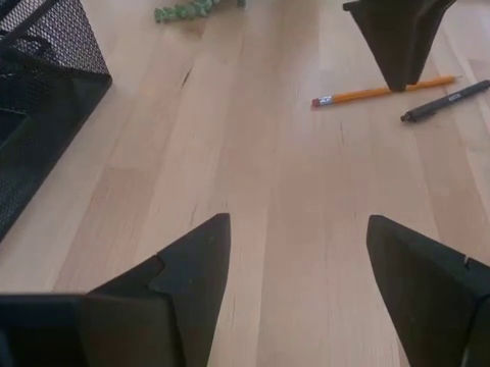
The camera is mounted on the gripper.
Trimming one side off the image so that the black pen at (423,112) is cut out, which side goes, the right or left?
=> right
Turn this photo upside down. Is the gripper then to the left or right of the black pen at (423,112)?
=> right
